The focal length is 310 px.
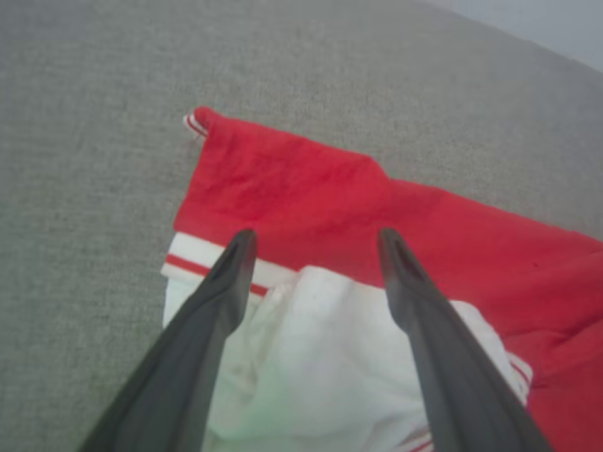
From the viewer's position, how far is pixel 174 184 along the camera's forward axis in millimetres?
161

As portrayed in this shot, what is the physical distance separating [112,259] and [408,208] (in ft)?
0.497

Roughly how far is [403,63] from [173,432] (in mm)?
282

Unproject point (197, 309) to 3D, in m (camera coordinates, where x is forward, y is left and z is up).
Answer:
(0.075, 0.024, -0.019)

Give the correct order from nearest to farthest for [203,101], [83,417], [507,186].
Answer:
[83,417] → [203,101] → [507,186]

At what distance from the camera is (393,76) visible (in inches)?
9.37

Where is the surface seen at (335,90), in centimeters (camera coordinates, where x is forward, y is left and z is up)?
(21.5, -2.4, 9.7)

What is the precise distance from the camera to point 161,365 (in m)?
0.064

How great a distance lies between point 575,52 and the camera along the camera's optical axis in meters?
0.553

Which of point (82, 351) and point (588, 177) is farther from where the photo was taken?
point (588, 177)

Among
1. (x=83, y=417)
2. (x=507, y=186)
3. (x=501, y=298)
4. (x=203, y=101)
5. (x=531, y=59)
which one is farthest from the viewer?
(x=531, y=59)

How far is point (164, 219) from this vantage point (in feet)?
0.503

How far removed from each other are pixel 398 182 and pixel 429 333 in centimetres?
12.3

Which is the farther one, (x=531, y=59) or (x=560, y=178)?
(x=531, y=59)

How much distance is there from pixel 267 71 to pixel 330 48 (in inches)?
2.50

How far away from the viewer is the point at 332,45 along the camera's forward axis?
0.239m

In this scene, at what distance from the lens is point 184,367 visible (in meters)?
0.065

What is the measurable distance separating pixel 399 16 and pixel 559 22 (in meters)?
0.477

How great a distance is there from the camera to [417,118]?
222 mm

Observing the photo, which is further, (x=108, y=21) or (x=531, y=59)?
(x=531, y=59)

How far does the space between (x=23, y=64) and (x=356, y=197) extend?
19.9cm

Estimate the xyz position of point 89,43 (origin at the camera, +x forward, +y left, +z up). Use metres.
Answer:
(0.190, 0.129, 0.111)

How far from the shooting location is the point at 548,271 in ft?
0.566
